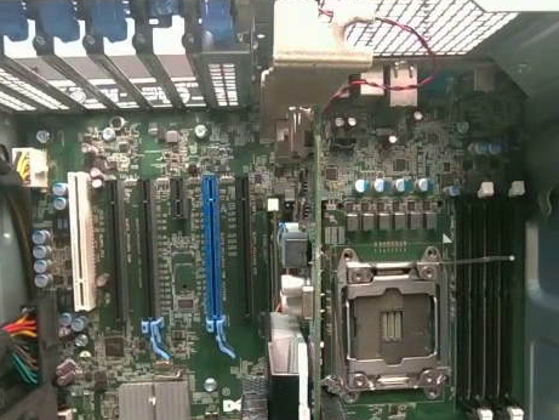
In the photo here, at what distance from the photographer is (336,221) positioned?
312 millimetres

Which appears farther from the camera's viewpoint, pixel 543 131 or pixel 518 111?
pixel 518 111

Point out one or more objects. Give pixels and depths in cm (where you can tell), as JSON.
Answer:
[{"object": "processor socket", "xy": [388, 324], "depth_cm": 31.2}, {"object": "gpu", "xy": [287, 403]}, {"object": "motherboard", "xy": [178, 301], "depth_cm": 30.5}, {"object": "slot covers", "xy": [63, 34], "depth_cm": 19.1}]

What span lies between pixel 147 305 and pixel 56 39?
0.169m

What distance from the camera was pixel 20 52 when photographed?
0.200 metres

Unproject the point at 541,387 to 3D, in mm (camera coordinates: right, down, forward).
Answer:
(169, 114, 302)

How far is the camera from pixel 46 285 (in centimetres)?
29.4

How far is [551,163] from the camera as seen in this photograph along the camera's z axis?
293mm

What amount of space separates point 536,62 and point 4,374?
0.321m

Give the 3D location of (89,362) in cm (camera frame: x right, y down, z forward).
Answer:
(-12.4, 9.9, 30.1)

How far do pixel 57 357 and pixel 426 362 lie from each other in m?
0.240

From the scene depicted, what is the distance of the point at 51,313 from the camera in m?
0.291

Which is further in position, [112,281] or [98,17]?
[112,281]

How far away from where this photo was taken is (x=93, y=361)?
0.989 ft

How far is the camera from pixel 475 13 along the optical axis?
22.1cm

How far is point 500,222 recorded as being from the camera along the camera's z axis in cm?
31.8

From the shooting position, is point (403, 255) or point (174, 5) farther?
point (403, 255)

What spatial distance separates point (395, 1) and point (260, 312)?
0.634 feet
